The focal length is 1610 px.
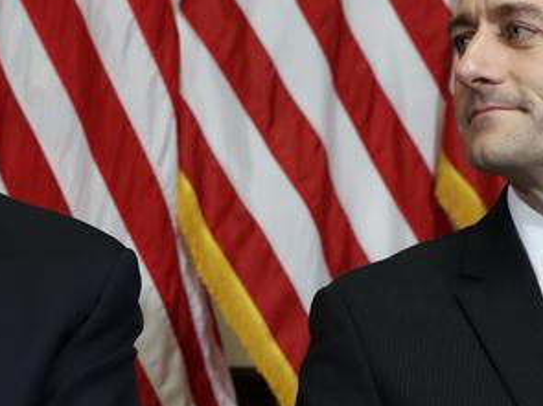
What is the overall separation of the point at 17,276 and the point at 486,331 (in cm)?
68

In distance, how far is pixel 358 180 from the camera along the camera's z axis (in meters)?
3.37

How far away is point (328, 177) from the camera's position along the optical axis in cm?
338

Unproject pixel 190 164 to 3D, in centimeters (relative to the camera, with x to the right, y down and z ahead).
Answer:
(-17, -8, 334)

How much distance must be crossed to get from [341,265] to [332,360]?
953 mm

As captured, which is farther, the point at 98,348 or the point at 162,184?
the point at 162,184

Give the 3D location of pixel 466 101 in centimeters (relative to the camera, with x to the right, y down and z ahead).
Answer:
(30, -16, 253)

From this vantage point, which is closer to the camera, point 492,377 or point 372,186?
point 492,377

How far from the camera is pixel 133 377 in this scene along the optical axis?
229 cm

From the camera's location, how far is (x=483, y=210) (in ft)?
10.8

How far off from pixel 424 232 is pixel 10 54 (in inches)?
37.0

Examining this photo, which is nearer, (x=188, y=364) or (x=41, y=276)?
(x=41, y=276)

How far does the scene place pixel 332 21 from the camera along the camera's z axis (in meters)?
3.38

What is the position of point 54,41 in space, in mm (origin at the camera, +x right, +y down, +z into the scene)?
(-453, -338, 3345)

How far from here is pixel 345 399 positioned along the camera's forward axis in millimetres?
2364

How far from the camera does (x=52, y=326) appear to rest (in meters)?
2.20

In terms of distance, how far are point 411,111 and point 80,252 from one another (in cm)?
124

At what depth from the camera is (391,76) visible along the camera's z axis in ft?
11.1

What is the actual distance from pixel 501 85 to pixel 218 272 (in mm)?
993

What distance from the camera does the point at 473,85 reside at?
8.22ft

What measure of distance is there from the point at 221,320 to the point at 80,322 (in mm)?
1429
